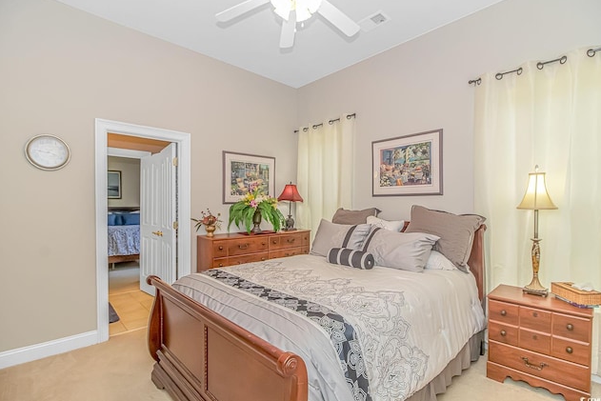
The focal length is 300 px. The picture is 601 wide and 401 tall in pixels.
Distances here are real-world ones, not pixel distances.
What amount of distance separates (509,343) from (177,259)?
11.1 ft

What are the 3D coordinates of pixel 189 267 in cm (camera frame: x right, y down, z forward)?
(-135, 81, 369)

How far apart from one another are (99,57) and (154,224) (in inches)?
83.0

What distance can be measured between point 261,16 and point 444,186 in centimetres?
253

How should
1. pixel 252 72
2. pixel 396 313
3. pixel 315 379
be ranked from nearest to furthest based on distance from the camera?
1. pixel 315 379
2. pixel 396 313
3. pixel 252 72

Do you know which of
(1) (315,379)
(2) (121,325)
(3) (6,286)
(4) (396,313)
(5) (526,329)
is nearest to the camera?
(1) (315,379)

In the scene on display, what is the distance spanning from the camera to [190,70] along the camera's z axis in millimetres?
3659

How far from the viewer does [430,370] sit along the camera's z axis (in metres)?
1.81

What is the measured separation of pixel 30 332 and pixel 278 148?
3.41m

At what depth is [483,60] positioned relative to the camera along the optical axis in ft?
9.45

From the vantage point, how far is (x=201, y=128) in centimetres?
377

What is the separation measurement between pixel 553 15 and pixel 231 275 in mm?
3340

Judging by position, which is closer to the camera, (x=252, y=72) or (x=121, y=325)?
(x=121, y=325)

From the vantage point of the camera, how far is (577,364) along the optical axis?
6.42ft

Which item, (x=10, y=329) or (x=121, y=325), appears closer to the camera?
(x=10, y=329)

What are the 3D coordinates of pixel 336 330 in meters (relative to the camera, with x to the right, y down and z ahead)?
(0.17, 0.62, 1.45)

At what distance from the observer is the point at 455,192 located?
306 centimetres

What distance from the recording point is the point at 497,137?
8.97 ft

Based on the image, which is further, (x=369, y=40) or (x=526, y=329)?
(x=369, y=40)

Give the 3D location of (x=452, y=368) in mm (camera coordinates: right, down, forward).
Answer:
(1075, 1182, 2146)

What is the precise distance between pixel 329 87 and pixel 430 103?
158 cm

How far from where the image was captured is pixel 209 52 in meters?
3.73

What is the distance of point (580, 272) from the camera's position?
7.58ft
